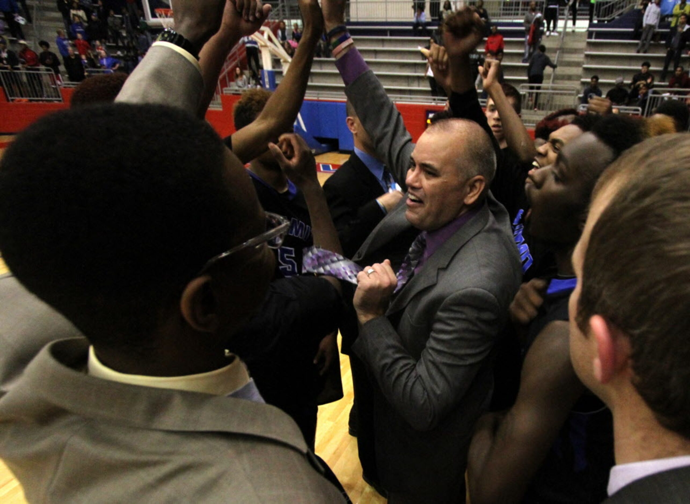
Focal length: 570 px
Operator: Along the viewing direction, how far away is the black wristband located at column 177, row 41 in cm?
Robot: 92.6
